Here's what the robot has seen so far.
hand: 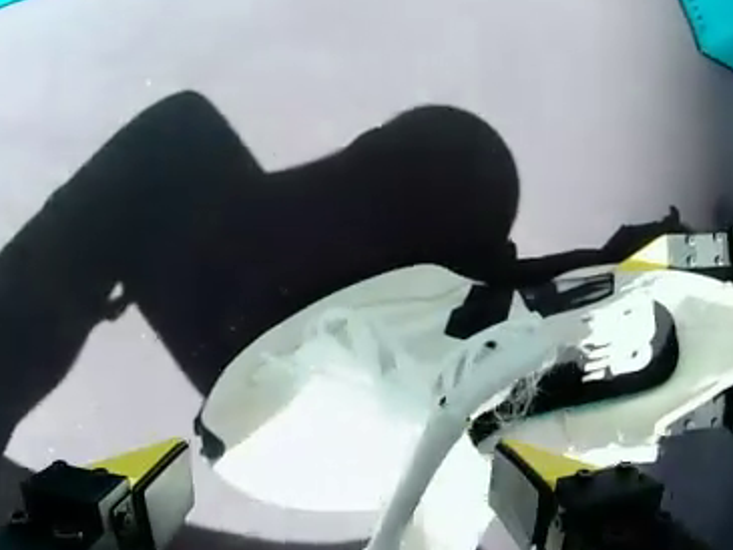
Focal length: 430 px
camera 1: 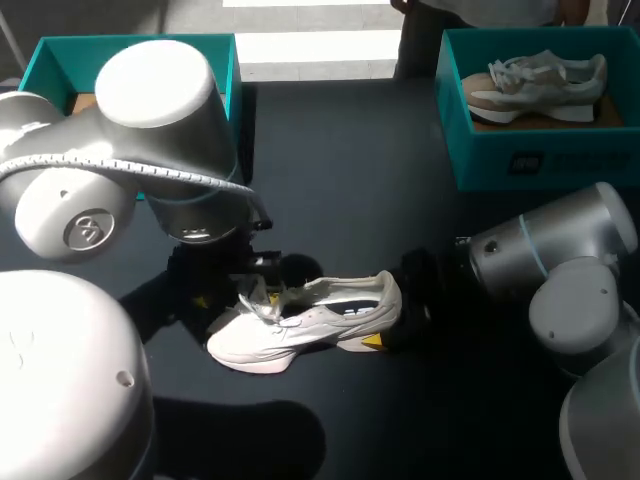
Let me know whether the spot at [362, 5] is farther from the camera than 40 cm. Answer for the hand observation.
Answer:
no
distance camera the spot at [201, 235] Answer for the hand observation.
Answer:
roughly 22.2 cm
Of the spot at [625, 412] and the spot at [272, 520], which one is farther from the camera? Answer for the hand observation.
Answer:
the spot at [272, 520]
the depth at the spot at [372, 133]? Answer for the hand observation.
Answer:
roughly 23.8 cm
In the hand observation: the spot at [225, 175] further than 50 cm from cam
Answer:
no
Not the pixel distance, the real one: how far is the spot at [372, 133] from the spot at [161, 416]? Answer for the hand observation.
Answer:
roughly 20.3 cm
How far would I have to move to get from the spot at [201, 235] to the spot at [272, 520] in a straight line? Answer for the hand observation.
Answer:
roughly 17.0 cm
